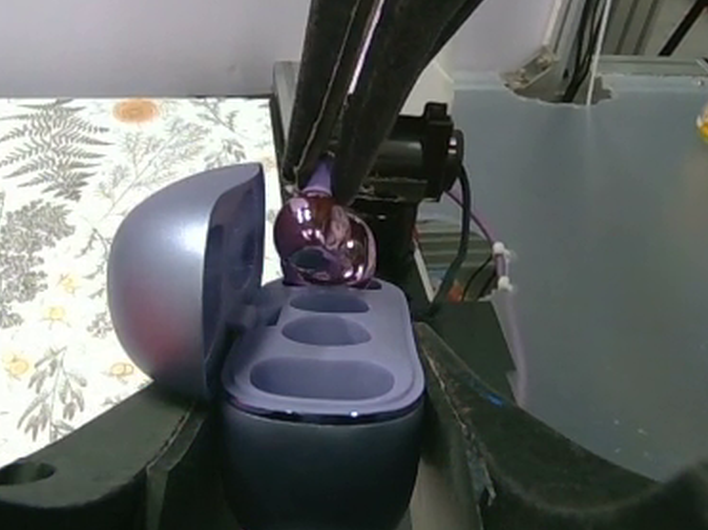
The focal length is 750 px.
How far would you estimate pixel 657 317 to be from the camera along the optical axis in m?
0.551

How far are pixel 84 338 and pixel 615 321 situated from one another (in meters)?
0.366

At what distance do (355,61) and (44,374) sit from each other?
0.401 metres

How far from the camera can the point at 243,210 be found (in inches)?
4.35

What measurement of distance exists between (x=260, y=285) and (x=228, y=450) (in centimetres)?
4.1

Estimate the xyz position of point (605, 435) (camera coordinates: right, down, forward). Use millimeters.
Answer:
(155, 105, 465)

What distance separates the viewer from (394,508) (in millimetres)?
96

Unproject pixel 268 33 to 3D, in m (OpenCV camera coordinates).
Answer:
(-0.084, -0.227, 0.725)

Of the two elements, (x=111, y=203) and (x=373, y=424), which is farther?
(x=111, y=203)

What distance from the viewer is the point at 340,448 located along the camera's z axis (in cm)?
8.9

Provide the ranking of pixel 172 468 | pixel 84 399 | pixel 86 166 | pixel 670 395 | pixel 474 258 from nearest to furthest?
pixel 172 468 < pixel 84 399 < pixel 670 395 < pixel 474 258 < pixel 86 166

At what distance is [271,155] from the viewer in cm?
64.6

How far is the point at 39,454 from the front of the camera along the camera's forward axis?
0.265ft

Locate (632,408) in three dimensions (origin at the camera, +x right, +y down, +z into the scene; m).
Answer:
(0.178, 0.092, 0.484)

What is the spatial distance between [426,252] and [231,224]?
457 mm

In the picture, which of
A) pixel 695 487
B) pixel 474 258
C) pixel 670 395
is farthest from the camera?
pixel 474 258

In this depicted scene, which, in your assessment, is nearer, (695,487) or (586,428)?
(695,487)

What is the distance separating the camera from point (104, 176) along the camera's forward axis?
601 mm

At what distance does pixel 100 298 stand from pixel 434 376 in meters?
0.433

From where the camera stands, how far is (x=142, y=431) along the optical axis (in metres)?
0.088

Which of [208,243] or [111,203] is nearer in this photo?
[208,243]

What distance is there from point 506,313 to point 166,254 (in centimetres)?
46.4

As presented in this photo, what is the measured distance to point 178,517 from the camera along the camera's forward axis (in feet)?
0.274
